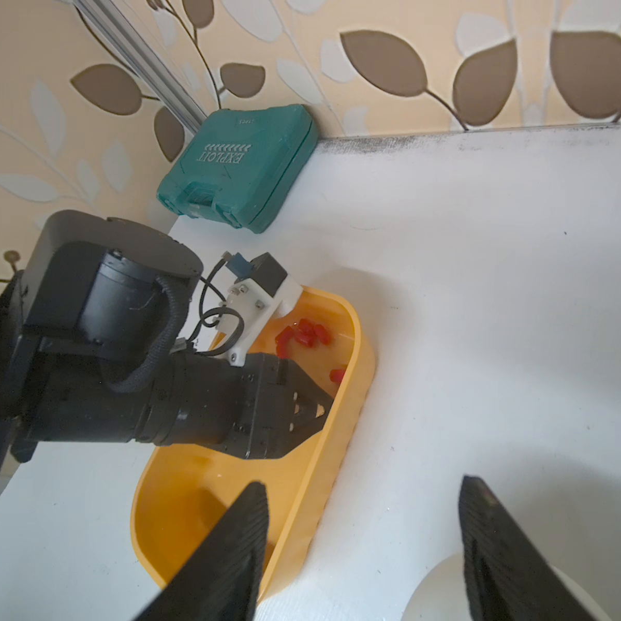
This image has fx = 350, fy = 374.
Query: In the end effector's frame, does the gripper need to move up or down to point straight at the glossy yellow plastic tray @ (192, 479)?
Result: Down
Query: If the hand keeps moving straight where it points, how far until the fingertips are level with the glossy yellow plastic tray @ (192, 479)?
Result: ~17.1 cm
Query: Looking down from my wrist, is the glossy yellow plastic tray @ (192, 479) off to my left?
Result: Yep
